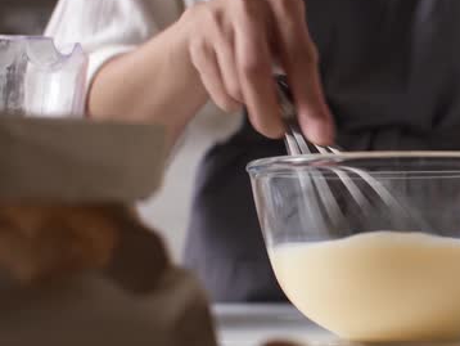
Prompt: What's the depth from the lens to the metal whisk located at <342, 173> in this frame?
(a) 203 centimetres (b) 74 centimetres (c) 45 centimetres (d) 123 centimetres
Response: b

